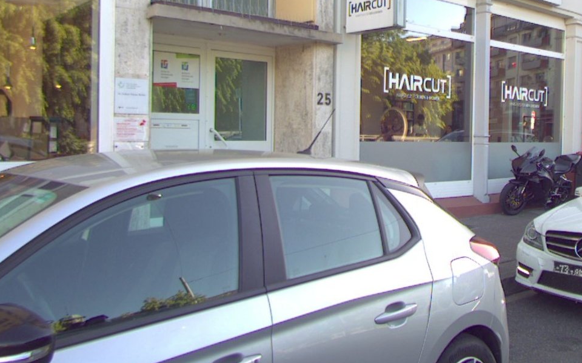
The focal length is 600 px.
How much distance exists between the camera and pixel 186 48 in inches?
297

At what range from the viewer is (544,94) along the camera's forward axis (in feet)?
36.5

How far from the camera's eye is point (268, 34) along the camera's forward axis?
738cm

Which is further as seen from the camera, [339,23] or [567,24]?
[567,24]

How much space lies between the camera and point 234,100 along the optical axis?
9305mm

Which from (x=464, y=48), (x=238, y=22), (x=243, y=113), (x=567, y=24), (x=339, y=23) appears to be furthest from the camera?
(x=567, y=24)

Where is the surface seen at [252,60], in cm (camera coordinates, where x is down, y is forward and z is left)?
(-171, 881, 55)

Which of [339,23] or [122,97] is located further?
[339,23]

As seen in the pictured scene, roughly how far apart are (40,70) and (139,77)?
3.02 metres

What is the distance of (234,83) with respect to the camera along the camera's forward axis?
9315mm

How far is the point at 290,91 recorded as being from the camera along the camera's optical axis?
8060 mm

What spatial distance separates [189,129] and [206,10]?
168 centimetres

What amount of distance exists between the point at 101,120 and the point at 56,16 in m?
2.56

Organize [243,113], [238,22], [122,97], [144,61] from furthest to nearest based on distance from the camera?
[243,113]
[144,61]
[238,22]
[122,97]

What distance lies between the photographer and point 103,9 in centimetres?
610

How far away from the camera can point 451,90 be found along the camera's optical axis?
9526 millimetres

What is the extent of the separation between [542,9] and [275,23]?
6.48 metres

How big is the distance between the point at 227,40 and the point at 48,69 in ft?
8.12

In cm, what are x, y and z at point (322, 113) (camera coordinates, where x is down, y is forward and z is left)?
(-85, 773, -41)

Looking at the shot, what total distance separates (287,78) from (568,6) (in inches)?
255

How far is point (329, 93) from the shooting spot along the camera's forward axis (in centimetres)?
776

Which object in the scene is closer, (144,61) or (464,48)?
(144,61)

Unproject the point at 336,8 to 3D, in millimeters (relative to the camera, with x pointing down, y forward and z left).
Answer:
(-2199, 7795, -601)
